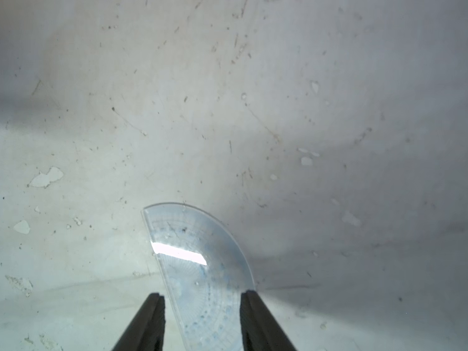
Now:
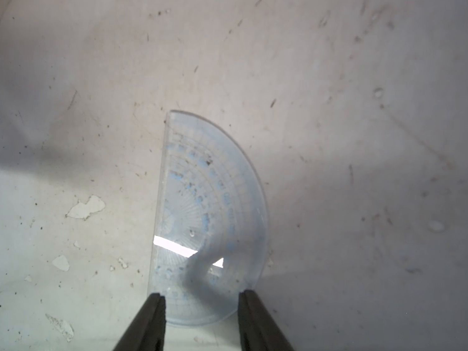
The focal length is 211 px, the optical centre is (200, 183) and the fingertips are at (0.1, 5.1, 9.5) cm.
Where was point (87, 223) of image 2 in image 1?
[47, 190]
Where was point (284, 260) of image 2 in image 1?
[193, 206]
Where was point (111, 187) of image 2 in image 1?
[69, 159]
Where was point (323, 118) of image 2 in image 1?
[214, 110]
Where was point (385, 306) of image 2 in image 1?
[249, 230]
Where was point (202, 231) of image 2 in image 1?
[139, 192]
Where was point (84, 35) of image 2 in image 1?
[48, 35]
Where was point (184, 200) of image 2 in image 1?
[127, 168]
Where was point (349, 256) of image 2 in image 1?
[230, 200]
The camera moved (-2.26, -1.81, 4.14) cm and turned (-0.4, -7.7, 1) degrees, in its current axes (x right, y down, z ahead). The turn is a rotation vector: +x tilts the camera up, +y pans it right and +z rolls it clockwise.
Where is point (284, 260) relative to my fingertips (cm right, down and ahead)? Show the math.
Same point in image 1: (193, 206)
Lens distortion: small
Corrected for the turn = (193, 206) rotated by (0.4, 7.7, -1) degrees = (222, 204)
Shift in x = 222 - 284 = -62 px
Pixels from centre = 222 - 200 = 22 px
Depth = (focal length * move right - pixels from centre * move ahead) / shift = (211 * (-2.26) - 22 * 4.14) / (-62) = (-476.86 - 91.08) / (-62) = -567.94 / (-62) = 9.2 cm
Right of the camera ~ 3.7 cm
Down from the camera ~ 3.1 cm
Offset = (right, down, depth) - fingertips = (3.7, 3.1, 9.2) - (0.1, 5.1, 9.5) = (3.6, -2.0, -0.3) cm
Between the fingers? no
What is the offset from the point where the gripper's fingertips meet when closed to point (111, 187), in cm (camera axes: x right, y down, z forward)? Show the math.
Same point in image 1: (69, 159)
Lens distortion: small, but non-square pixels can throw off triangulation
Depth by eye ~ 12.5 cm
Right of the camera = (x - centre x) * depth / focal length = (111 - 200) * 12.5 / 211 = -5.3 cm
Down from the camera = (y - centre y) * depth / focal length = (187 - 183) * 12.5 / 211 = 0.2 cm
Offset = (right, down, depth) - fingertips = (-5.3, 0.2, 12.5) - (0.1, 5.1, 9.5) = (-5.4, -4.9, 3.0) cm
Between the fingers? no
